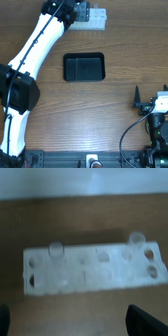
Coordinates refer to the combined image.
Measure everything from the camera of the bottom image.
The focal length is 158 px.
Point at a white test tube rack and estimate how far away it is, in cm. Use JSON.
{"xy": [94, 272], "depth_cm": 19.9}
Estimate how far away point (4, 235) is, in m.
0.30
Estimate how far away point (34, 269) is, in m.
0.20
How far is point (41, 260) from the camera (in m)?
0.20
